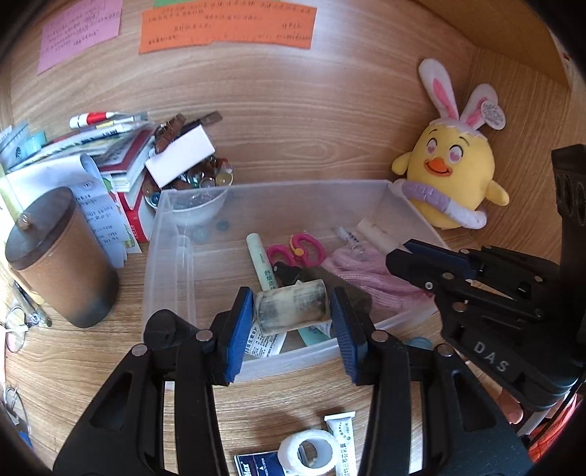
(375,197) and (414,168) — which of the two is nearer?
(375,197)

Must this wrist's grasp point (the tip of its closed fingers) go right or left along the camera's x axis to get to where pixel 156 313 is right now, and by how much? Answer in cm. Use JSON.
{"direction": "left", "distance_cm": 7.0}

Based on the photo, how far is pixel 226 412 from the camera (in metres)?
0.13

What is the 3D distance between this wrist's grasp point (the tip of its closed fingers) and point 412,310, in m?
0.08

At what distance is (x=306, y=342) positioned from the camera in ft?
0.58

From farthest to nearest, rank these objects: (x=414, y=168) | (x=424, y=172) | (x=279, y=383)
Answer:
(x=414, y=168), (x=424, y=172), (x=279, y=383)

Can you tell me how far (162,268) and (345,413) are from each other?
0.18 metres

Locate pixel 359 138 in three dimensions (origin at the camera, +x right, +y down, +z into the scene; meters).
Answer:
(0.106, -0.155, 0.324)

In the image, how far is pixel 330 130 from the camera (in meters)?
0.30

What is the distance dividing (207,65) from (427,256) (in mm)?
294

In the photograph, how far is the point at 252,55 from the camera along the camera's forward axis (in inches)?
7.84

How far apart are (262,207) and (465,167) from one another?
0.28 meters

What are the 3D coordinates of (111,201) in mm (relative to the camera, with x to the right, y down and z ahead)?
(-177, -34, 165)

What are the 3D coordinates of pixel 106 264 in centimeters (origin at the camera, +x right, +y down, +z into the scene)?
(-18.2, 2.8, 16.2)

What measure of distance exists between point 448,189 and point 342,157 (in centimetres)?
17.2

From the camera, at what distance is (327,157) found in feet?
1.10

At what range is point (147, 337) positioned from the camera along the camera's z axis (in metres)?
0.09

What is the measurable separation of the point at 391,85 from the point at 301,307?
1.107 feet

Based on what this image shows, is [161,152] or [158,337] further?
[161,152]

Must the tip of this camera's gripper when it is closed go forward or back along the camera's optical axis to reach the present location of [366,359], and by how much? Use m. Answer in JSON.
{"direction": "back", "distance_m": 0.062}

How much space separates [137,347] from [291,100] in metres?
0.30

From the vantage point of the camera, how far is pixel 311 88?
24.8cm

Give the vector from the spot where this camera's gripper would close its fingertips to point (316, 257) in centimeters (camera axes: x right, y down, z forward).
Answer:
(2.6, -1.2, 11.3)

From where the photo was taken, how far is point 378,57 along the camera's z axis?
0.23 m

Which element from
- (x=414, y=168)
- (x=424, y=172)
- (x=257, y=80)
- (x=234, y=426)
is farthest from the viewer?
(x=414, y=168)

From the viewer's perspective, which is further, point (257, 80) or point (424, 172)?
point (424, 172)

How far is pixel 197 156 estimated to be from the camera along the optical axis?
0.20 m
